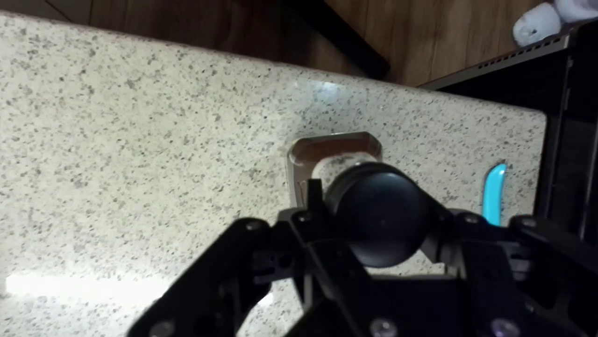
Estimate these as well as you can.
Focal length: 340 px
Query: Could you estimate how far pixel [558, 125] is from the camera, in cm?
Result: 38.3 centimetres
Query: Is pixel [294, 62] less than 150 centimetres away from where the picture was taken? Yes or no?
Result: Yes
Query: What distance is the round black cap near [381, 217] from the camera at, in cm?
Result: 13.4 centimetres
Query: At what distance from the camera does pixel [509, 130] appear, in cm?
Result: 38.9 centimetres
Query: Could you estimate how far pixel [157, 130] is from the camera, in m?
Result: 0.325 metres
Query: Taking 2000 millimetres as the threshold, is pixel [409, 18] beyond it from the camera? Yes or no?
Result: No
